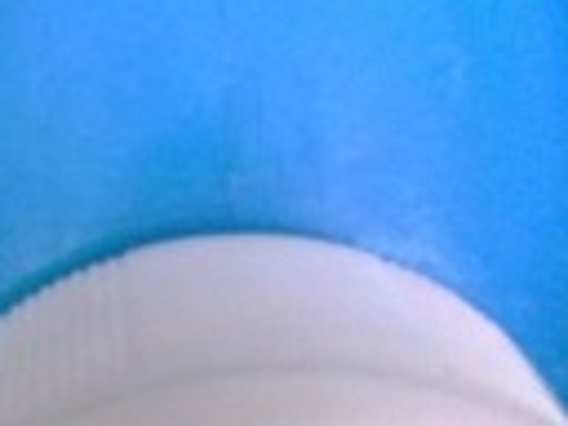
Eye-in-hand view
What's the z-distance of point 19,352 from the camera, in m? Approximately 0.062 m.
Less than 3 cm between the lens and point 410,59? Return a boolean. false
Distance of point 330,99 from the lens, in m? 0.070 m or so.
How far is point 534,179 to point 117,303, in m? My estimate is 0.034 m.
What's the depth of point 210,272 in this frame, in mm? Looks like 64 mm.
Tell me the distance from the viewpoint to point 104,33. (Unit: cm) It's about 6.7 cm away.
